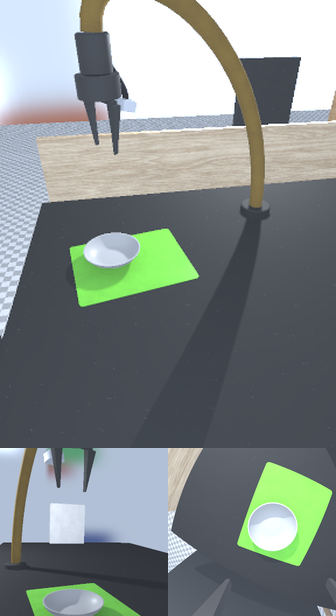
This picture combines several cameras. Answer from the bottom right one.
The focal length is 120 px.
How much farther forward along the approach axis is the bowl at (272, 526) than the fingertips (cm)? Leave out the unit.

27.7

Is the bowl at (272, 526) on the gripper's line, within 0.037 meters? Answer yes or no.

Yes

